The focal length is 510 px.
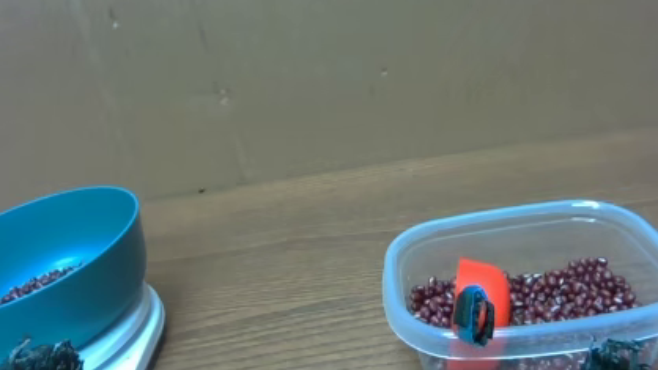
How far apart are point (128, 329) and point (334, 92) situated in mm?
346

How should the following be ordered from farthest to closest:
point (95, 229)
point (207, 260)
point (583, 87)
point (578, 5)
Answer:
point (583, 87) → point (578, 5) → point (207, 260) → point (95, 229)

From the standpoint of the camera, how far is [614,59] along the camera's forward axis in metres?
0.559

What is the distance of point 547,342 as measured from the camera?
0.242 metres

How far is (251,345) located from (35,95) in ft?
1.466

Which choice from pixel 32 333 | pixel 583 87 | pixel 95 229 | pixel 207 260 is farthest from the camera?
pixel 583 87

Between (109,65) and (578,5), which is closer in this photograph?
(578,5)

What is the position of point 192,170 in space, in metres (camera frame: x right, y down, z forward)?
(-0.174, -0.018, 0.654)

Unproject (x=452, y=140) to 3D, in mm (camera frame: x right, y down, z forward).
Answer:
(148, -53, 612)

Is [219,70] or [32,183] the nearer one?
[219,70]

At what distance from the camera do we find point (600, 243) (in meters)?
0.328

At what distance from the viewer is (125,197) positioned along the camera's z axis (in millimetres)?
418

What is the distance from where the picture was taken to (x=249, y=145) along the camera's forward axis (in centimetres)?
63.2

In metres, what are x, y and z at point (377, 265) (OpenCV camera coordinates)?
(0.042, 0.070, 0.444)

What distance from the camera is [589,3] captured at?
53.6 centimetres

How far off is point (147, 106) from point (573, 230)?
1.613ft

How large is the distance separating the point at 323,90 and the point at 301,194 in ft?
0.405

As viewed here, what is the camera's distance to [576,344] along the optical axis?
24.1 cm

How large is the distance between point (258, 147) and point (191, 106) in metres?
0.094

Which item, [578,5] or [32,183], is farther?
[32,183]

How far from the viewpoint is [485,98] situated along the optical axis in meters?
0.586

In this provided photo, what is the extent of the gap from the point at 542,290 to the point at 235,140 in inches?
16.16

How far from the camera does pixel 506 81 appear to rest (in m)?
0.577
